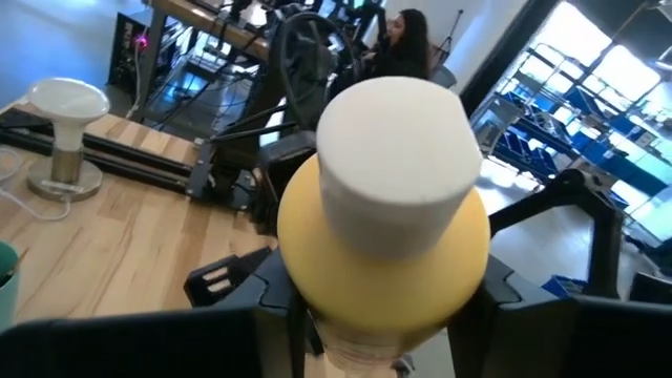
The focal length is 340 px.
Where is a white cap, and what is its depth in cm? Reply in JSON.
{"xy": [400, 153], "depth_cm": 5.3}
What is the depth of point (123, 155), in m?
0.663
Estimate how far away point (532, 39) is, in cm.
56.1
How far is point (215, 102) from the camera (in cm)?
253.4
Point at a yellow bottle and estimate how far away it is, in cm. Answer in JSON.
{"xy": [383, 227], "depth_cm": 5.4}
